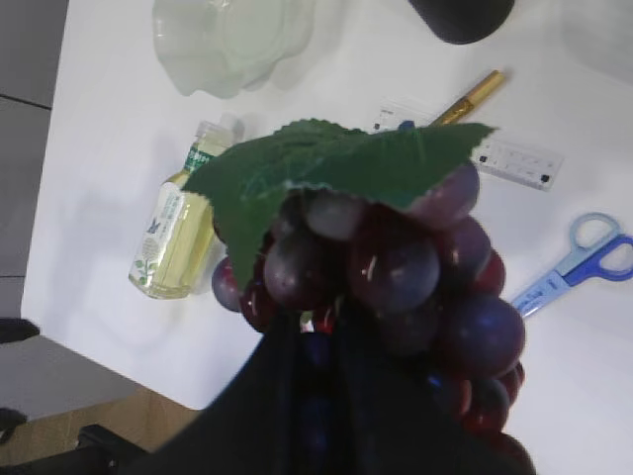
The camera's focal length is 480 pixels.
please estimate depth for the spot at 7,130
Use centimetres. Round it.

109 centimetres

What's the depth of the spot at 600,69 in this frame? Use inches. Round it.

15 inches

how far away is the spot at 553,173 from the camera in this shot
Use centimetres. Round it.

39 centimetres

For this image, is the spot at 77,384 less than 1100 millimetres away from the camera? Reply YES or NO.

NO

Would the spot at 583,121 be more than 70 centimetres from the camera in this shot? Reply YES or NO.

NO

